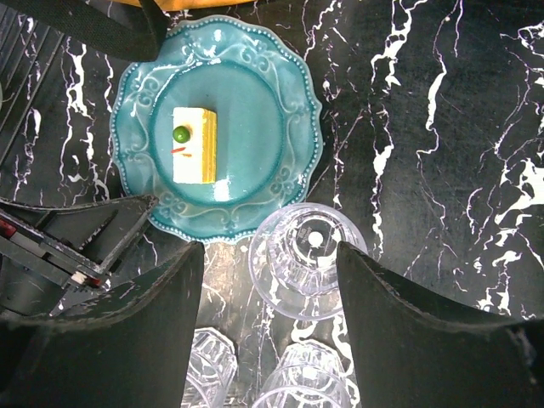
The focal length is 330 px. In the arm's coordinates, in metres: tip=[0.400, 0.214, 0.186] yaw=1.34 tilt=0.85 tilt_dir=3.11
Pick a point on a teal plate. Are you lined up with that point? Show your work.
Teal plate: pixel (225, 65)
Where the gripper would land, going straight down: (313, 221)
Gap right in the picture: about -0.079 m
Gap up in the picture: about 0.145 m
Picture right, in the arm's axes = (cos(yaw), sin(yaw)) = (cos(1.34), sin(1.34)) = (0.229, 0.973)
Picture up, in the arm's axes = (-sin(yaw), cos(yaw)) = (-0.973, 0.229)
Move = gap right * picture right + gap up * picture up = -0.079 * (0.229, 0.973) + 0.145 * (-0.973, 0.229) = (-0.159, -0.044) m
Target = tip + move = (0.400, 0.214) + (-0.159, -0.044) = (0.241, 0.170) m
Distance to move = sqrt((-0.159)^2 + (-0.044)^2) = 0.165 m
Lined up (within 0.02 m)? 0.165 >= 0.02, so no
